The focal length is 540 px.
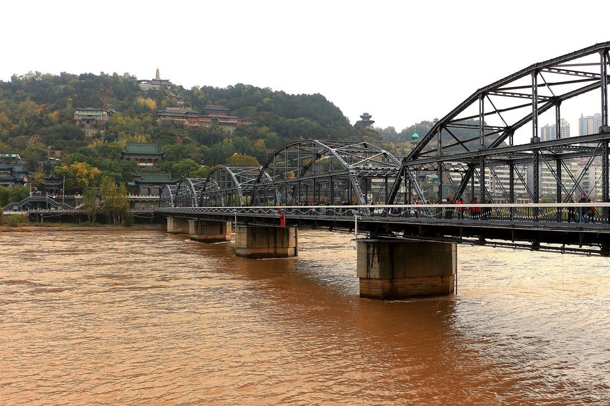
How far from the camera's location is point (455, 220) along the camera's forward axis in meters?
21.4

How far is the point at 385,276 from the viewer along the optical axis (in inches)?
1052

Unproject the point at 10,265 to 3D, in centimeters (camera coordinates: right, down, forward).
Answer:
(-2401, 512, 4354)

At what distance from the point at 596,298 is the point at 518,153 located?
32.1 ft

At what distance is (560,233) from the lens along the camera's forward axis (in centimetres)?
1773

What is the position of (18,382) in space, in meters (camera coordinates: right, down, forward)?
(-8.07, 5.08, 15.04)

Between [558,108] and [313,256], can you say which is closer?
[558,108]

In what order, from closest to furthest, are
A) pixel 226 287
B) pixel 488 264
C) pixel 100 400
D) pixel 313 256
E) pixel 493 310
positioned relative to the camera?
pixel 100 400 < pixel 493 310 < pixel 226 287 < pixel 488 264 < pixel 313 256

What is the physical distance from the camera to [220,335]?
20.7m

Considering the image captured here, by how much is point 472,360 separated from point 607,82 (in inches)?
466

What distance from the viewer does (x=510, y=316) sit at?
2350cm

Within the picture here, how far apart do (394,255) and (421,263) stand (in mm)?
1755

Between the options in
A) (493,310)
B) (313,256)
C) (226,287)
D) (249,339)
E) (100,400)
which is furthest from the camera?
(313,256)

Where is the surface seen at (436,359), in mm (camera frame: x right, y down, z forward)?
(4332, 5147, 17621)

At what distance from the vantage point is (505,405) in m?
13.7

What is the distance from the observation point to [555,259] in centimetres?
4485

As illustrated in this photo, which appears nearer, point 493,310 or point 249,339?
point 249,339

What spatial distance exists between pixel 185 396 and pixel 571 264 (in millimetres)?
36765

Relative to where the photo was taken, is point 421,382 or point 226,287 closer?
point 421,382

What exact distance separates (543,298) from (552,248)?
11.6 metres

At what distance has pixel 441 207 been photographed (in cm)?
2133

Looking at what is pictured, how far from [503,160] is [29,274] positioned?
32.8m

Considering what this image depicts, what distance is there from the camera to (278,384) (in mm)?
15141
